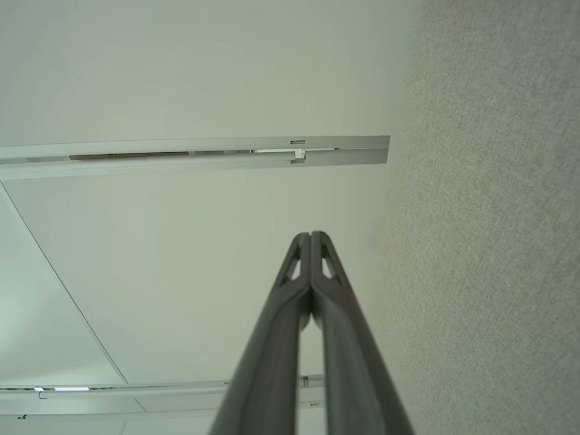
Not the pixel distance, the real one: how far is the point at x=109, y=394 from the point at x=134, y=419? [m]
0.210m
Given the point at x=174, y=293 and the point at x=85, y=193, return the one farther from the camera.
the point at x=174, y=293
Tell me how far it is between the point at x=174, y=293 and the point at x=16, y=372. [m]
0.992m
What's the extra depth of the point at x=134, y=419 beyond the point at x=425, y=364? [m]
1.177m
What is the distance between the camera and the point at x=367, y=161? [m]
0.757m
What is the distance between the camera and the point at x=16, y=372? [m]
1.317m
Are the camera and the point at x=109, y=394 separated by more than 0.9m?
yes
